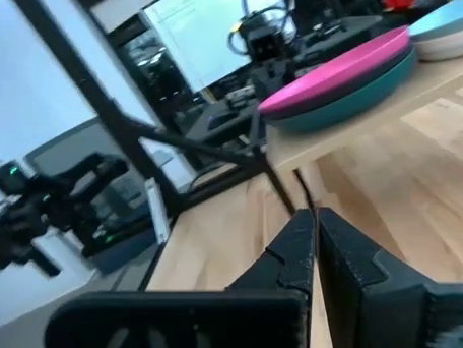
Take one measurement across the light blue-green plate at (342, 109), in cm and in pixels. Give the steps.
Actual span ≈ 15.3 cm
Edges: (284, 129), (415, 68)
Apparent span = sqrt((415 - 284)^2 + (129 - 68)^2) = 145 px
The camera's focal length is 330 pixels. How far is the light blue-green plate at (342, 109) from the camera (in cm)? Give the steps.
Distance = focal length * actual span / apparent span = 330 * 15.3 / 145 = 34.8 cm
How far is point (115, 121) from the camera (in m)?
0.700
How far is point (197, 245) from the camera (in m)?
0.609
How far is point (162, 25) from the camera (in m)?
3.108
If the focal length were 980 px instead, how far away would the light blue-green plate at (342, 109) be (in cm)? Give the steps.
Distance = focal length * actual span / apparent span = 980 * 15.3 / 145 = 103.4 cm
